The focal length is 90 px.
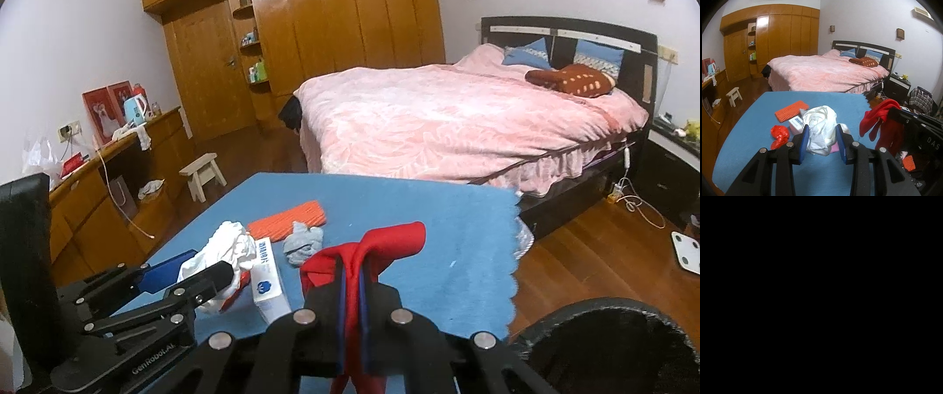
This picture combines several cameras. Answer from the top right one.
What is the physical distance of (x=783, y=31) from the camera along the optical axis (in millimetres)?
2087

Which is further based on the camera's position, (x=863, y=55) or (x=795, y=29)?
(x=795, y=29)

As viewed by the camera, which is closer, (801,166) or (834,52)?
(801,166)

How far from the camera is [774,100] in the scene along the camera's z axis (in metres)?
0.423

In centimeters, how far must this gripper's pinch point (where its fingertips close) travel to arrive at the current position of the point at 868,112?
9.0

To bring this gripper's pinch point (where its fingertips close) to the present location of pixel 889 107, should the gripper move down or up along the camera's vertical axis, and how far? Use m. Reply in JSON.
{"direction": "up", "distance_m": 0.027}

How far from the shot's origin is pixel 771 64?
1.264 metres

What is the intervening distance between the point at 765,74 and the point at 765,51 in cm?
135.2

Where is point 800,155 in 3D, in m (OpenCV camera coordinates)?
(-0.019, 0.044, 0.068)

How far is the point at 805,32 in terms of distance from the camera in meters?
2.545

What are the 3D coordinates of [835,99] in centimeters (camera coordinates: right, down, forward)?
(6.4, -1.8, 45.4)

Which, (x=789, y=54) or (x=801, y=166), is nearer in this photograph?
(x=801, y=166)

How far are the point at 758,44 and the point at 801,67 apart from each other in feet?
8.025

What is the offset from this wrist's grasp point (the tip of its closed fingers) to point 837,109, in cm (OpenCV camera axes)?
(6.3, -0.7, 25.4)

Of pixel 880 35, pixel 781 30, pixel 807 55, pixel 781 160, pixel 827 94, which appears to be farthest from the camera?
pixel 807 55

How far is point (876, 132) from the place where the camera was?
0.145m

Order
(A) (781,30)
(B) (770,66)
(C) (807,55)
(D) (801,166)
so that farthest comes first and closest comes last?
(C) (807,55) → (A) (781,30) → (B) (770,66) → (D) (801,166)

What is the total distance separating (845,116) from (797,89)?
14.00 inches

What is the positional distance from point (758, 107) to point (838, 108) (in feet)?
1.226

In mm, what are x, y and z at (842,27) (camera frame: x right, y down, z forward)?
(615, -2273, 2066)

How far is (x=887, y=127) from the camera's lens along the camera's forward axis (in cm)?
12.5

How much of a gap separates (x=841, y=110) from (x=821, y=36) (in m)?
3.520

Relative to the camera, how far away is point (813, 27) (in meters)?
2.584

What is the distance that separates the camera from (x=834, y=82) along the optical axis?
2.374 ft

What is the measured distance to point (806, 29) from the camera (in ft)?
8.073

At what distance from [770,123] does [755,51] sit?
308.5 centimetres

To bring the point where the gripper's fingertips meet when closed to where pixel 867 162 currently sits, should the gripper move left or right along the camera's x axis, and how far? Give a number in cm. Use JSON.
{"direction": "right", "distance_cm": 3.4}
